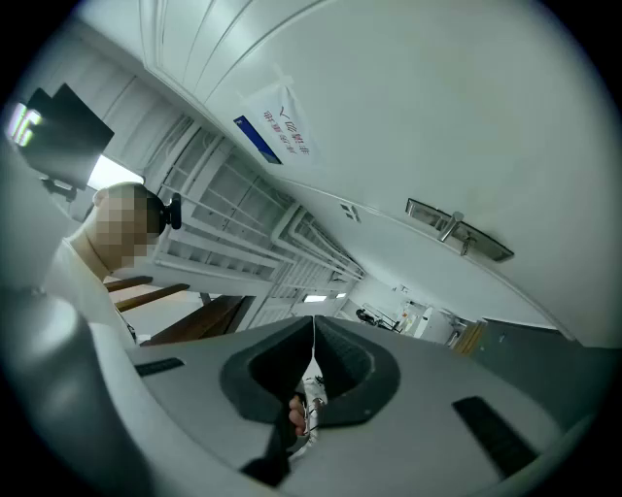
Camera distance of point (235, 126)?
about 56.5 centimetres

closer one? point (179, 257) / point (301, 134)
point (301, 134)

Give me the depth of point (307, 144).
about 43.8 centimetres

